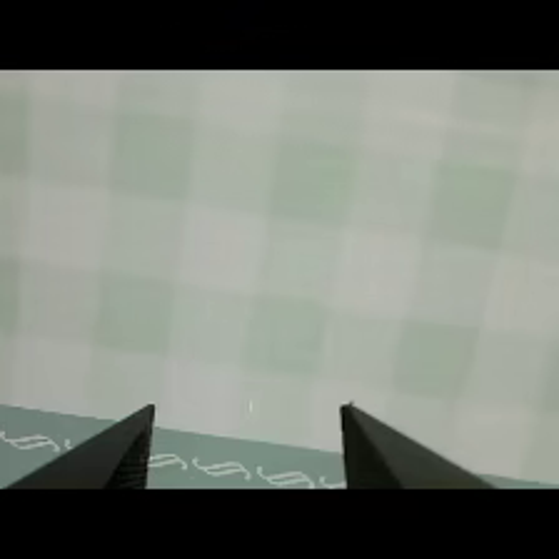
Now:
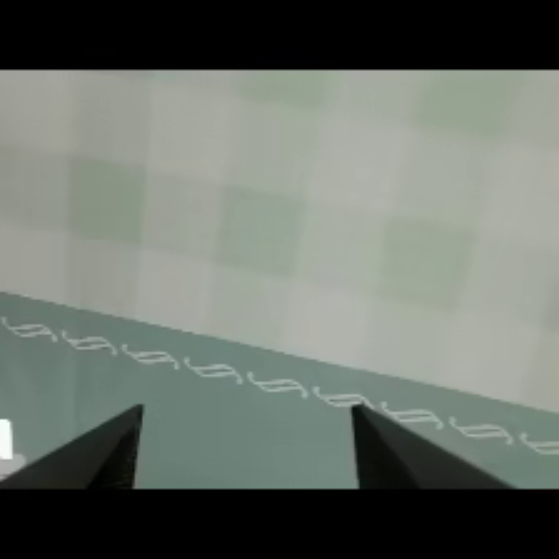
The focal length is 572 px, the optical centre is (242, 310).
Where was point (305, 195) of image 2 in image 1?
[177, 279]
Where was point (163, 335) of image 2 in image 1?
[46, 419]
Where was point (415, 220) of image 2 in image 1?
[277, 298]
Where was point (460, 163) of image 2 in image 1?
[311, 247]
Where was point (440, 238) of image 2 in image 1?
[300, 312]
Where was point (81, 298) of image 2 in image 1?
out of view
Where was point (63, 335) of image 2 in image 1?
out of view
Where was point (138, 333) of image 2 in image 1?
[20, 419]
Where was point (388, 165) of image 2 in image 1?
[249, 250]
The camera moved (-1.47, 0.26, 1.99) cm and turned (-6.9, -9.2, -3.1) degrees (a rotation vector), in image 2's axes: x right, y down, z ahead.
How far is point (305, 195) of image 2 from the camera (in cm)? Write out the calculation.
In image 1: (177, 279)
Lens distortion: small
Without the rotation = (177, 279) rotated by (6.9, 9.2, 3.1) degrees = (273, 208)
Parallax in x = 273 − 305 = -32 px
Pixels from centre = 273 − 242 = 31 px
Depth = (focal length × move right − pixels from centre × move ahead) ÷ parallax = (572 × (-1.47) − 31 × 1.99) ÷ (-32) = (-840.84 − 61.69) ÷ (-32) = -902.53 ÷ (-32) = 28.2 cm
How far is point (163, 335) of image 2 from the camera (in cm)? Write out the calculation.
In image 1: (46, 419)
Lens distortion: small
Without the rotation = (46, 419) rotated by (6.9, 9.2, 3.1) degrees = (143, 338)
Parallax in x = 143 − 163 = -20 px
Pixels from centre = 143 − 242 = -99 px
Depth = (focal length × move right − pixels from centre × move ahead) ÷ parallax = (572 × (-1.47) − (-99) × 1.99) ÷ (-20) = (-840.84 − (-197.01)) ÷ (-20) = -643.83 ÷ (-20) = 32.2 cm
